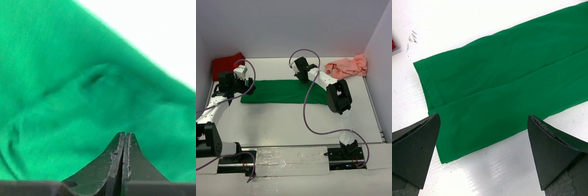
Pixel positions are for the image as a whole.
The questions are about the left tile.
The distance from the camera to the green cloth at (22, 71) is 158 mm.
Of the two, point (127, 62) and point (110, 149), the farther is point (127, 62).
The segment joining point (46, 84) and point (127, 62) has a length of 54 mm.
